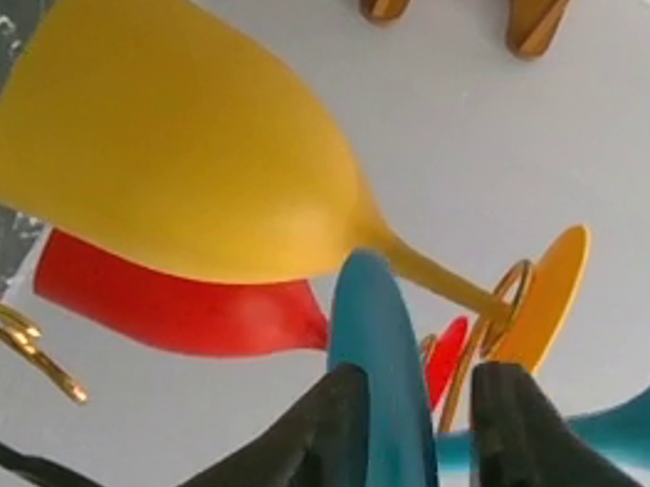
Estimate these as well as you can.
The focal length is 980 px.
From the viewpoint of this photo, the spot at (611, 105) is 91.0 cm away.
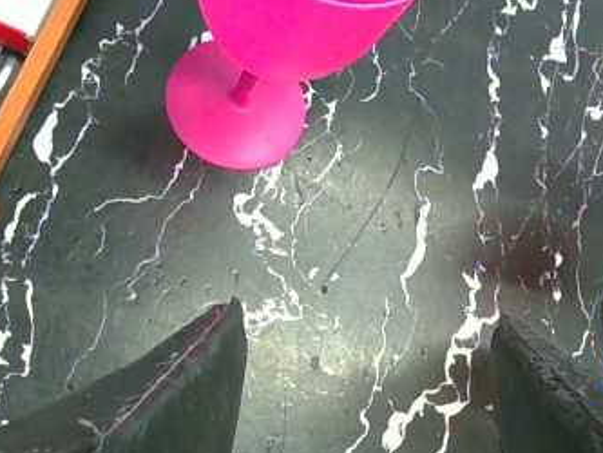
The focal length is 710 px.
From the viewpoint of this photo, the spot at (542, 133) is 43.6 cm away.
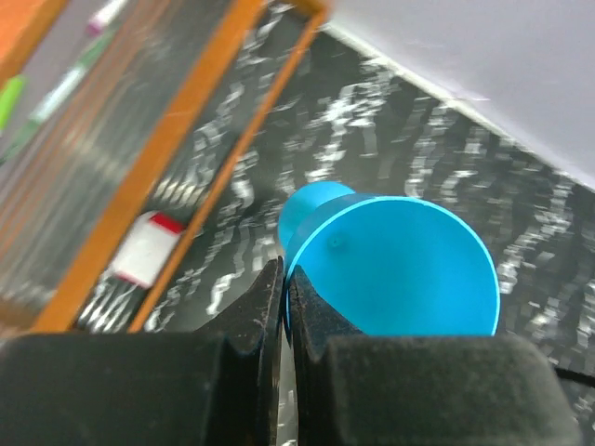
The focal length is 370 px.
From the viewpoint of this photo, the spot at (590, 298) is 54.4 cm away.
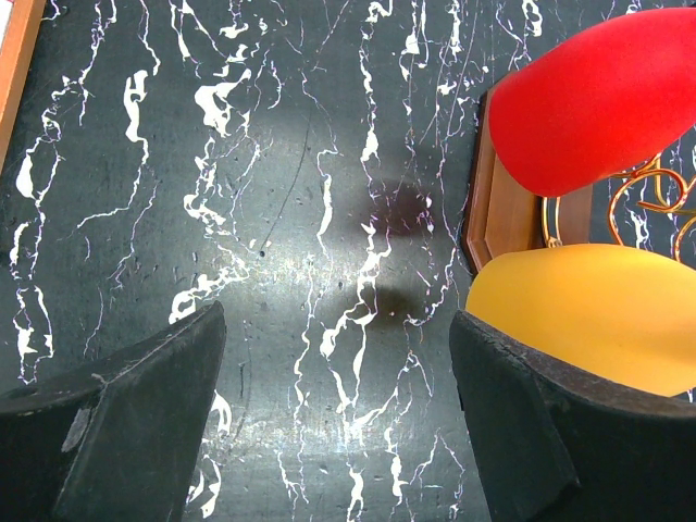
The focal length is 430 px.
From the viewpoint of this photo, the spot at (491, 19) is 41.5 cm away.
